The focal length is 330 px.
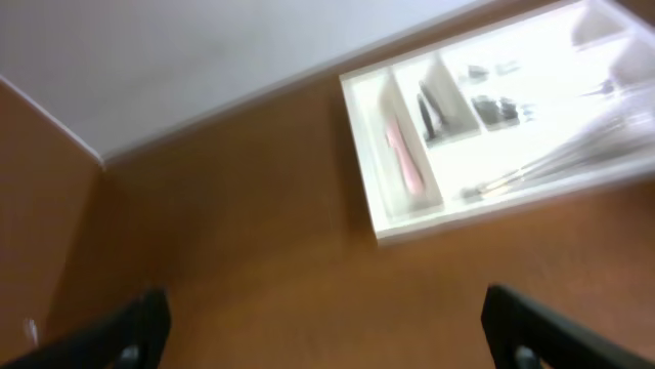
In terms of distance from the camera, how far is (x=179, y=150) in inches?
28.33

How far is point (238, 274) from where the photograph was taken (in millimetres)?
487

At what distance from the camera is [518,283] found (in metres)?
0.365

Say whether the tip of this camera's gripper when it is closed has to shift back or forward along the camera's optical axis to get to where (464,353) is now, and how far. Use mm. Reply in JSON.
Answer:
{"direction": "forward", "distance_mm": 248}

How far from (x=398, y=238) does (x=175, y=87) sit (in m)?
0.579

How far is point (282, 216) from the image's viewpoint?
52.4 centimetres

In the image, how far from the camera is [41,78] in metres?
0.651

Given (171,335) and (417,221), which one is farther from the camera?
(171,335)

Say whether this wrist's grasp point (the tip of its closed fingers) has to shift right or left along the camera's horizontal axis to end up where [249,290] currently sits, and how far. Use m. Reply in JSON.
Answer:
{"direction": "left", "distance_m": 0.111}

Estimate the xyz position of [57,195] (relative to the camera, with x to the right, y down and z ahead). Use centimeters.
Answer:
(-54.7, 2.0, 66.4)

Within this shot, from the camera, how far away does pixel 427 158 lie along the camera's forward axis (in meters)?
0.457

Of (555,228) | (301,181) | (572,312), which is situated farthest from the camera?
(301,181)

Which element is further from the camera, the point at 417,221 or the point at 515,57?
the point at 515,57

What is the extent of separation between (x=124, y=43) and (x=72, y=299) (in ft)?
1.552

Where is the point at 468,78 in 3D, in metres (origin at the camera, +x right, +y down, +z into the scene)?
(0.242, -0.185, 0.574)

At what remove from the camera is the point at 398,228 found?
0.396m

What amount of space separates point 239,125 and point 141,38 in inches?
9.48

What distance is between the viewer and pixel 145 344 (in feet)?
0.276

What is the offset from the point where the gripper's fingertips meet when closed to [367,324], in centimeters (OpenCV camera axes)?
(4.7, 13.0, 29.5)

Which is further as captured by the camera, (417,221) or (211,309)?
(211,309)

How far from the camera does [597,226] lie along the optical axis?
37.5 centimetres

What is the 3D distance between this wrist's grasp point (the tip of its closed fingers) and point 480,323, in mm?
328

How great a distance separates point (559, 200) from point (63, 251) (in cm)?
83.2

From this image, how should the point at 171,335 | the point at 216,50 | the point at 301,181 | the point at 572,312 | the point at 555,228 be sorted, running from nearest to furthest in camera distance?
1. the point at 572,312
2. the point at 555,228
3. the point at 171,335
4. the point at 301,181
5. the point at 216,50

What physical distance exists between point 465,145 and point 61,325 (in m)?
0.685

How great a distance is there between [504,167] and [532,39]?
274mm

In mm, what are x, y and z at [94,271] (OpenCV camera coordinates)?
(-415, 152, 583)
